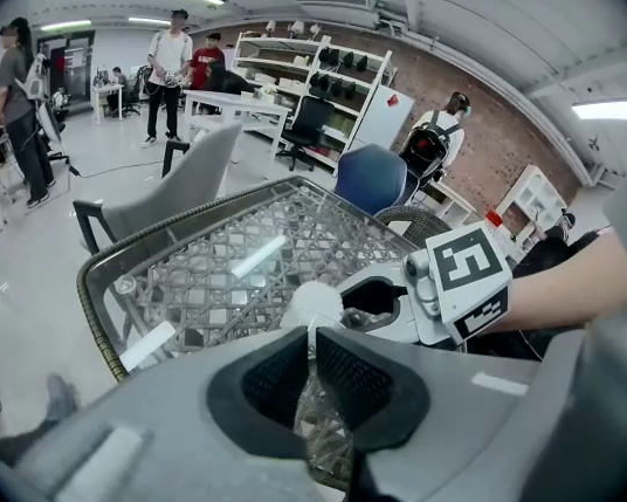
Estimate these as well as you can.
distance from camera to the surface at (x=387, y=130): 199 cm.
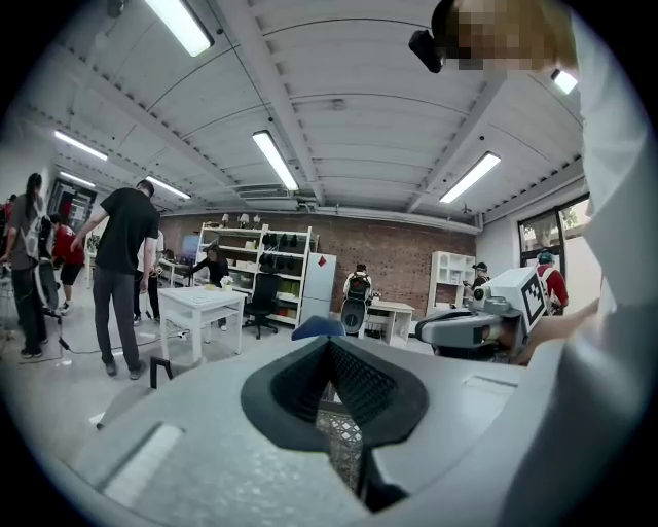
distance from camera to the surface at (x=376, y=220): 337 cm.
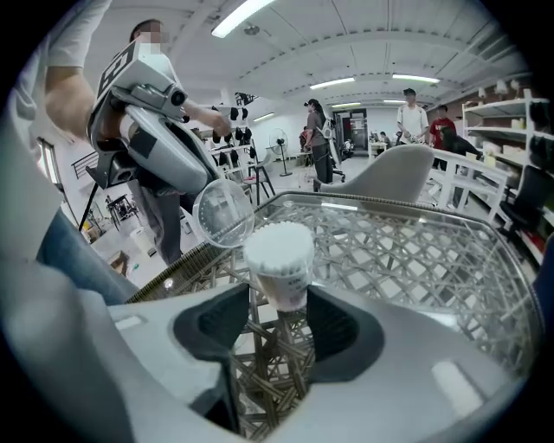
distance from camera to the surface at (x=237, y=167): 241 cm.
